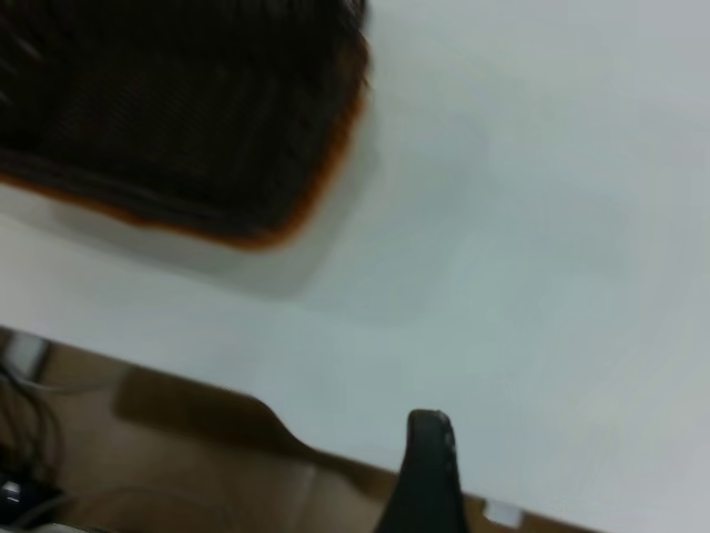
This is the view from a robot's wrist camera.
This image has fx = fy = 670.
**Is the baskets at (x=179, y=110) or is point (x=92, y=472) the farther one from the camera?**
Point (x=92, y=472)

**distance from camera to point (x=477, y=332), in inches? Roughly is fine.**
About 20 inches

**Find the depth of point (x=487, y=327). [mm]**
About 518 millimetres

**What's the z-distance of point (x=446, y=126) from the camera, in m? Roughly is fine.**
About 0.57 metres

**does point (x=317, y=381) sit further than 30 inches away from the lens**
No

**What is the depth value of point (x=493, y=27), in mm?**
About 593 millimetres

